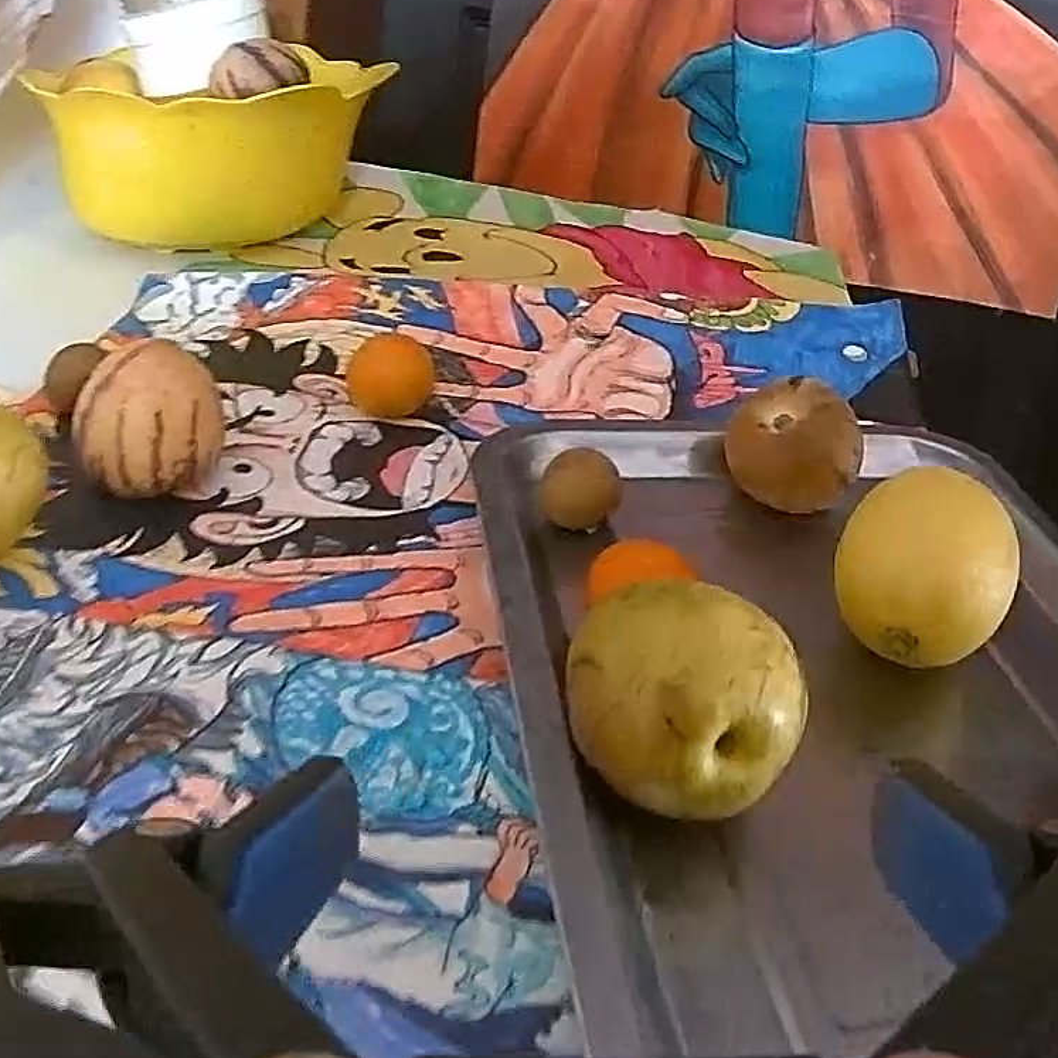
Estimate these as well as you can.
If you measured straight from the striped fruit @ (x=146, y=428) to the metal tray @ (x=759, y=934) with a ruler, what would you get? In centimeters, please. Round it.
23 cm

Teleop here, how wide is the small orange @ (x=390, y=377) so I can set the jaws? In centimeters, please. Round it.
3 cm

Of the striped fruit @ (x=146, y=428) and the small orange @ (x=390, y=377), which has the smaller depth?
the striped fruit

